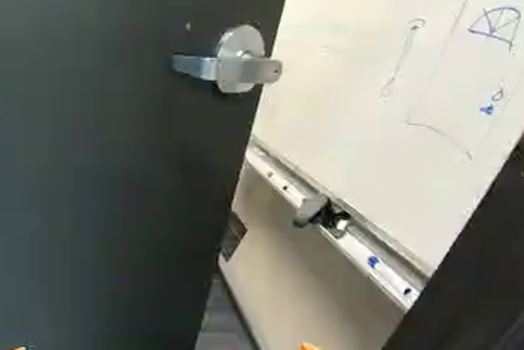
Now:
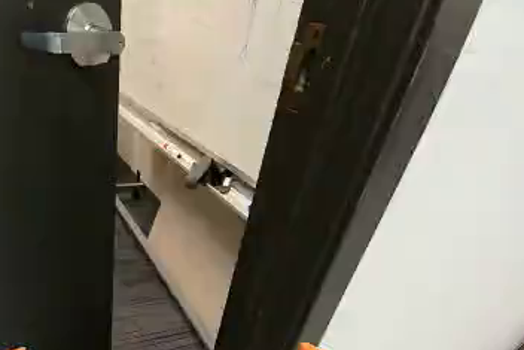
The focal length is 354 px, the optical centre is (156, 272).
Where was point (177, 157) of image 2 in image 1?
[283, 188]
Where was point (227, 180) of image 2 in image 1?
[342, 223]
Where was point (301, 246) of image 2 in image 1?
out of view
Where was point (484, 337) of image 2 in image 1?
out of view
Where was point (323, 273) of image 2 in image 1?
out of view
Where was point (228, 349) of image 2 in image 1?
out of view
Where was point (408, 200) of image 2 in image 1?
out of view
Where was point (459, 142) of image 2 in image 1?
out of view
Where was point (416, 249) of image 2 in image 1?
out of view
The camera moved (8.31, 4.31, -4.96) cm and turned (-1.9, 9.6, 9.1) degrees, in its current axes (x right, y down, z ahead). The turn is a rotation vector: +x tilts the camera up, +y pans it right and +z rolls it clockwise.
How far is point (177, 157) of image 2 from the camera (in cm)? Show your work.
Match in image 1: (283, 188)
Lens distortion: small
Without the rotation = (283, 188) rotated by (1.9, -9.6, -9.1) degrees = (205, 165)
Parallax in x = 205 − 177 = 28 px
Pixels from centre = 205 − 156 = 49 px
Depth = (focal length × move right − pixels from centre × move ahead) ÷ parallax = (354 × 8.31 − 49 × (-4.96)) ÷ 28 = (2941.74 − (-243.04)) ÷ 28 = 3184.78 ÷ 28 = 113.7 cm
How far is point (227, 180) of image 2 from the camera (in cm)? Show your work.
Match in image 1: (342, 223)
Lens distortion: small
Without the rotation = (342, 223) rotated by (1.9, -9.6, -9.1) degrees = (263, 192)
Parallax in x = 263 − 227 = 36 px
Pixels from centre = 263 − 156 = 107 px
Depth = (focal length × move right − pixels from centre × move ahead) ÷ parallax = (354 × 8.31 − 107 × (-4.96)) ÷ 36 = (2941.74 − (-530.72)) ÷ 36 = 3472.46 ÷ 36 = 96.5 cm
